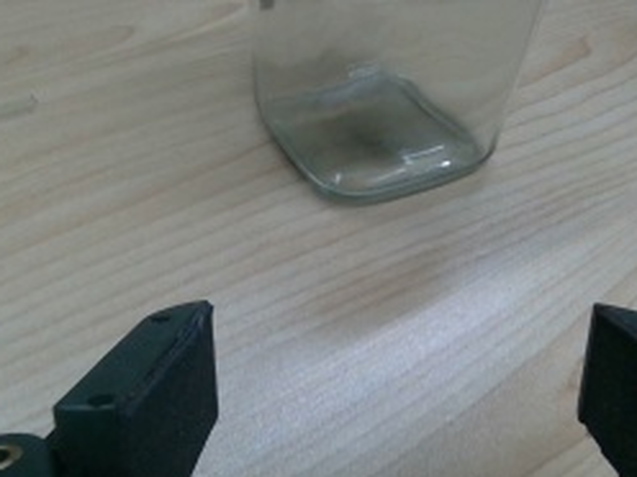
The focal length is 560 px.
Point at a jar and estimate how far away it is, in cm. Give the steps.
Position in the image: (386, 73)
Opposite edges: (258, 101), (504, 101)
Apparent size = 504 - 258 = 246 px
True size ~ 9.8 cm
Depth = focal length * true size / apparent size = 560 * 9.8 / 246 = 22.3 cm
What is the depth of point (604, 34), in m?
0.268
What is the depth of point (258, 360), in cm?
14.2
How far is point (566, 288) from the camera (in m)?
0.166
